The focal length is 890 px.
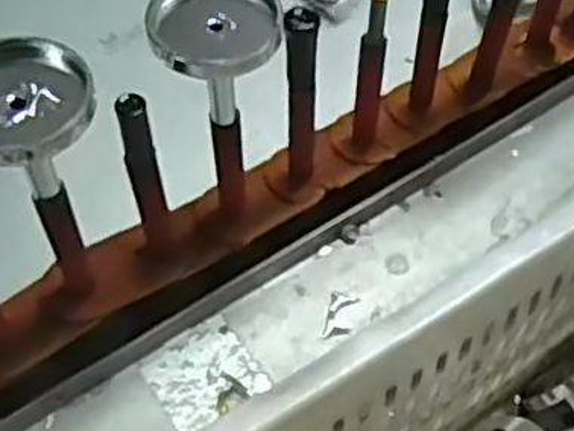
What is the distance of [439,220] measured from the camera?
584mm

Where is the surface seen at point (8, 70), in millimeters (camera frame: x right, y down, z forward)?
(-122, -64, 398)

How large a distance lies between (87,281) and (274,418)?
0.570 feet

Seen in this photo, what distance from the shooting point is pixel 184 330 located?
0.548 meters

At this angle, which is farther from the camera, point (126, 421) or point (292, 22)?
point (126, 421)

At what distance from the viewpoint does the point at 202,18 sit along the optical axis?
437 mm

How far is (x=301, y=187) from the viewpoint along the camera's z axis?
1.891 feet

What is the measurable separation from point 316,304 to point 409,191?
4.18 inches

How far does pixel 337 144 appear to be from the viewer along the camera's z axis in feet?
1.923

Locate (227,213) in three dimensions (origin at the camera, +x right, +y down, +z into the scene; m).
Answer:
(-0.037, -0.002, 0.560)

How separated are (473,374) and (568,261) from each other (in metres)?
0.092

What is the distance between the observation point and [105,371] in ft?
1.751

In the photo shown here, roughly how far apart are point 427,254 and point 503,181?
80 millimetres

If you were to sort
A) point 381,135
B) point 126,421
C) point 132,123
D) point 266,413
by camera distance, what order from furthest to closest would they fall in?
point 381,135 > point 126,421 > point 132,123 > point 266,413

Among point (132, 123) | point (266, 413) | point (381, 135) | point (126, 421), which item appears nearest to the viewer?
point (266, 413)

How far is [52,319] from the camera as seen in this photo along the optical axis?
0.523 meters

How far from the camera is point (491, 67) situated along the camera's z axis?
1.986 feet

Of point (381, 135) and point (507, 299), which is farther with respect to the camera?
point (381, 135)

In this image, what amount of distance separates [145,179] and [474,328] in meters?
0.194

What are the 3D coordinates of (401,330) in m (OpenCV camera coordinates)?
(0.055, 0.054, 0.424)

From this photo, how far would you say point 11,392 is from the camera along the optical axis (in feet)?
1.696

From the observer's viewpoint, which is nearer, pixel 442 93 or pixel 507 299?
pixel 507 299

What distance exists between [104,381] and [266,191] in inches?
6.00
